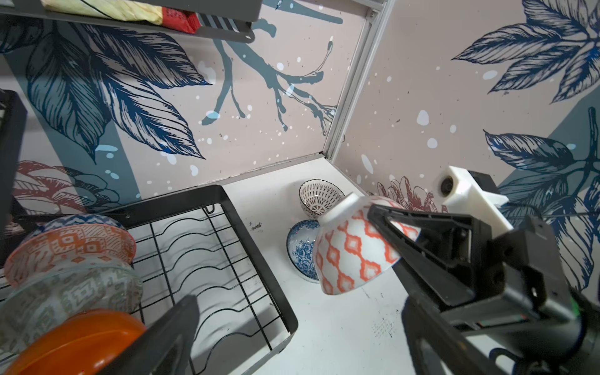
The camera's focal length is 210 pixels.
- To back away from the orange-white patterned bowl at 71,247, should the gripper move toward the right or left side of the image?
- Right.
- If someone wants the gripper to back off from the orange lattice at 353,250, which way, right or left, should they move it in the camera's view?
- Left.
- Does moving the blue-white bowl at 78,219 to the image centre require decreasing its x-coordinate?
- No.
